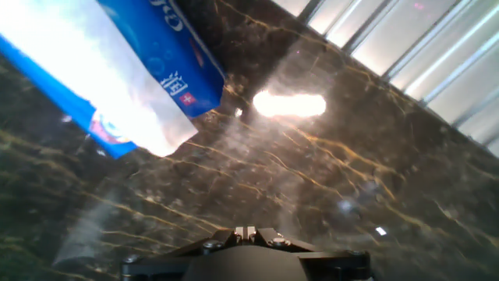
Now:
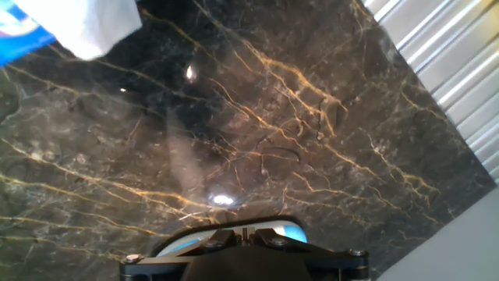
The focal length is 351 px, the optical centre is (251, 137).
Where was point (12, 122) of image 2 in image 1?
[135, 178]
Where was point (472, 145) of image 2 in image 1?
out of view
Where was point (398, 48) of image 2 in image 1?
[452, 125]
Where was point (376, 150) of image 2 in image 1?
[447, 213]
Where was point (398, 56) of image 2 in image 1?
[454, 133]
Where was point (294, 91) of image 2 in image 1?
[343, 161]
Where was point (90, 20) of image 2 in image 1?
[162, 138]
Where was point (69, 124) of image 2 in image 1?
[169, 180]
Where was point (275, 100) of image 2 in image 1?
[326, 167]
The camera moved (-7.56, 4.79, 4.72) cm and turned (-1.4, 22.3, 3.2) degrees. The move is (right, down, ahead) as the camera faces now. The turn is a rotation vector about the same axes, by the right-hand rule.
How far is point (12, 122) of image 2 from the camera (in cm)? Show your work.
Same point in image 1: (135, 178)
Lens distortion: small
Without the rotation = (135, 178) rotated by (1.4, -22.3, -3.2) degrees = (-46, 191)
Disparity in y = 191 - 122 = 69 px
Pixels from centre = 191 - 137 = 54 px
Depth = (focal length * move down - pixels from centre * move ahead) / disparity = (351 * 4.79 - 54 * 4.72) / 69 = (1681.29 - 254.88) / 69 = 1426.41 / 69 = 20.7 cm
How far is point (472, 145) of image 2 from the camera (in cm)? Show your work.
Same point in image 1: out of view, so can't triangulate
Estimated depth ~ 42.1 cm
